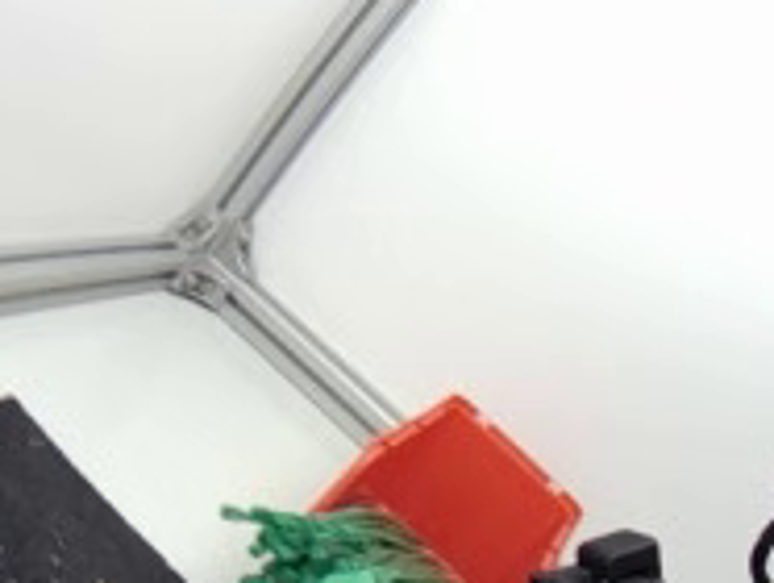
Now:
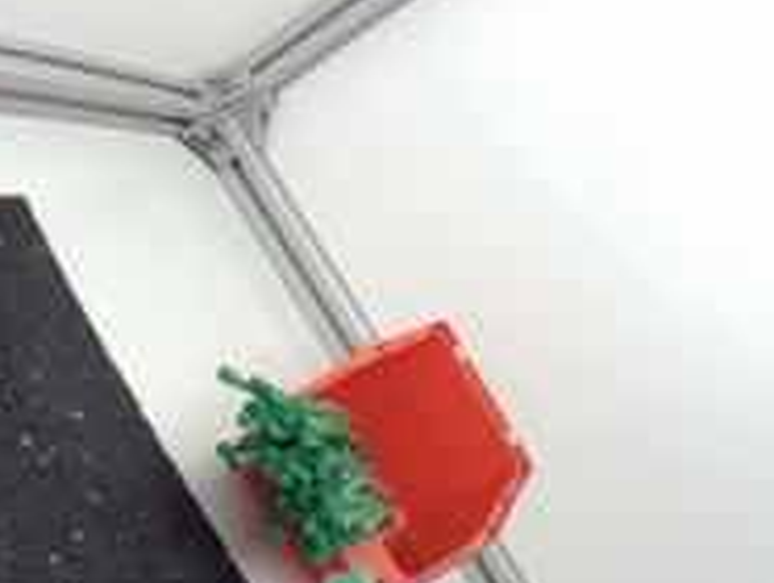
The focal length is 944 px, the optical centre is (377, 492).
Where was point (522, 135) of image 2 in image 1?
[487, 189]
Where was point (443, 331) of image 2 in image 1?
[458, 404]
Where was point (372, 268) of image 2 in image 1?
[387, 360]
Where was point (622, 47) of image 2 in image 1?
[554, 74]
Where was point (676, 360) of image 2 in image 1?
[700, 362]
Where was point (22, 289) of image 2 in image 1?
[27, 482]
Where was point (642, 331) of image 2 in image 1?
[659, 343]
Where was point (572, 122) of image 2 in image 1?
[530, 162]
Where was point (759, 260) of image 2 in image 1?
[750, 238]
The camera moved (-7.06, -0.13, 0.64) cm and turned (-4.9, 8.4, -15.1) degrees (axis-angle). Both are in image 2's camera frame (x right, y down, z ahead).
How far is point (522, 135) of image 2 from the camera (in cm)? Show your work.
Same point in image 1: (487, 189)
Lens distortion: too large to triangulate
Estimated depth ≈ 79.6 cm
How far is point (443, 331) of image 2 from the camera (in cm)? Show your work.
Same point in image 1: (458, 404)
Lens distortion: small
Corrected for the turn = (458, 404) rotated by (4.9, -8.4, 15.1) degrees = (352, 329)
Shift in x = 352 - 443 = -91 px
Pixels from centre = 352 - 377 = -25 px
Depth = (focal length × move right - pixels from centre × move ahead) / shift = (944 × (-7.06) - (-25) × 0.64) / (-91) = (-6664.64 - (-16)) / (-91) = -6648.64 / (-91) = 73.1 cm
